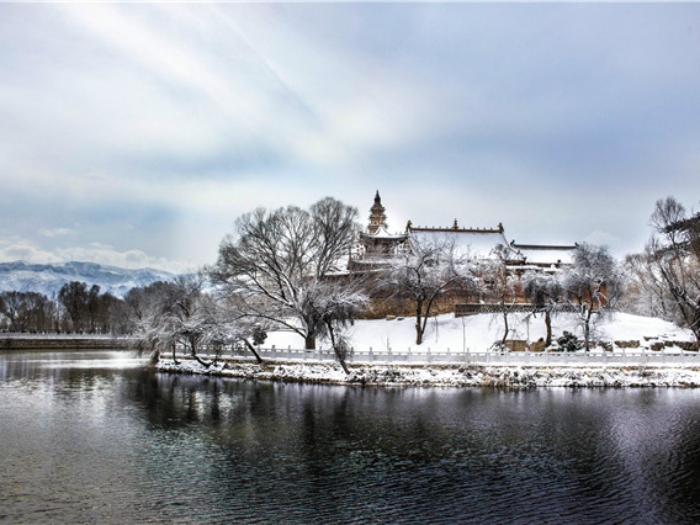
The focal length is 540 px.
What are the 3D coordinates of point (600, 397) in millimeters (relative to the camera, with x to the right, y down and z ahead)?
(11916, 6418, 25383)

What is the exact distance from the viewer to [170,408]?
22.6 metres

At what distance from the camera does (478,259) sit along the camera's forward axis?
50355 mm

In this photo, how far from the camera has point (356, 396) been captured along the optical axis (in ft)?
84.2

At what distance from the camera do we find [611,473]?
13.8 meters

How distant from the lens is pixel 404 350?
125 ft

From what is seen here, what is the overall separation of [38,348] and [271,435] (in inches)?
2446

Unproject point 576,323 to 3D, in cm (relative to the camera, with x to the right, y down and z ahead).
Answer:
(1743, 471, 4121)

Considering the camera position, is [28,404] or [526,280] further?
[526,280]

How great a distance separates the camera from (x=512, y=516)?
36.1 feet

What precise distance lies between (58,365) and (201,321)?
606 inches

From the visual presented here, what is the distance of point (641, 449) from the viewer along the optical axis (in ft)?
52.9

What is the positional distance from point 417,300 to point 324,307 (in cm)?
933

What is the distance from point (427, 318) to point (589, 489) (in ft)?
97.9

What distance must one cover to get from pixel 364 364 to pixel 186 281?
1916 cm

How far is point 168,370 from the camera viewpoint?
37.6 m

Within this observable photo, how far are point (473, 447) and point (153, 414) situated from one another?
1243 cm

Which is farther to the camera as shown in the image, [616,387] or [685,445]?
[616,387]

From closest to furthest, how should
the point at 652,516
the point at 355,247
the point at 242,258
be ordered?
1. the point at 652,516
2. the point at 242,258
3. the point at 355,247

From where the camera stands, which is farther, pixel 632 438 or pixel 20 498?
pixel 632 438

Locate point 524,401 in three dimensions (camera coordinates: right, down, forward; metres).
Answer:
(7.87, 6.26, 24.17)

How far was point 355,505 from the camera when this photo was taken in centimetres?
1153

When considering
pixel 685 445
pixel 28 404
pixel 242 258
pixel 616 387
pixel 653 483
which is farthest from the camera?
pixel 242 258
